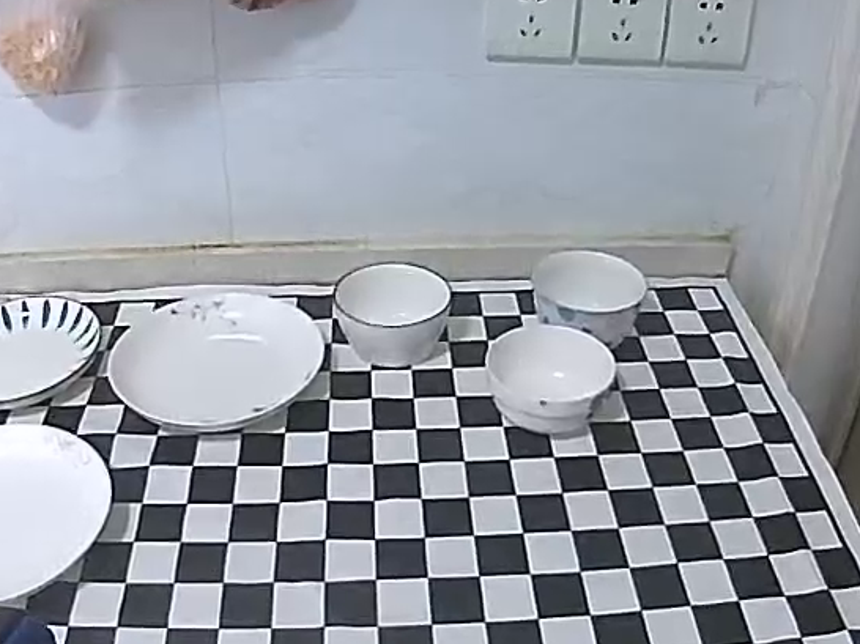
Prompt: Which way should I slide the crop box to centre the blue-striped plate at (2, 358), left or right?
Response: left

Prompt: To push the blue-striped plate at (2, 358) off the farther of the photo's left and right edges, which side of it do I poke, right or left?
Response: left

